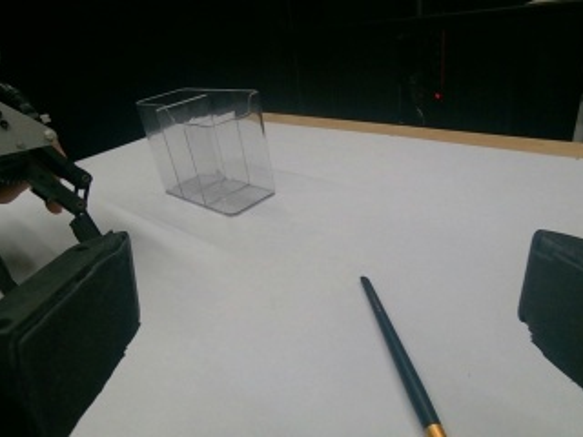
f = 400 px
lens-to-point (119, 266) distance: 78 mm.
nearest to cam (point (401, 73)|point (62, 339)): Point (62, 339).
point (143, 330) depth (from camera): 245 mm.
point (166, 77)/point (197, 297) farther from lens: Point (166, 77).
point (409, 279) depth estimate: 254 mm.
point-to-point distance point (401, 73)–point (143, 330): 1702 mm.
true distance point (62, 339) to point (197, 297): 211 mm.
